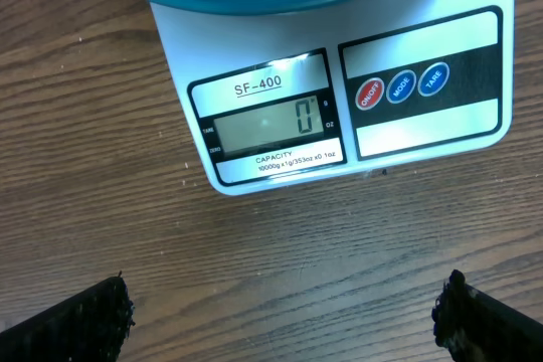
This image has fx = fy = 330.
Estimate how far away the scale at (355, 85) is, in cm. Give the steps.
Real span ≈ 15.4 cm
Edges: (180, 99), (511, 94)
Span in pixels = √((511 - 180)² + (99 - 94)²) = 331 px
Distance from the camera = focal length · real span / span in pixels = 330 · 15.4 / 331 = 15.4 cm
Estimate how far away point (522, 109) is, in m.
0.16
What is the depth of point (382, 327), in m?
0.21
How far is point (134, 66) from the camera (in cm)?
17.7
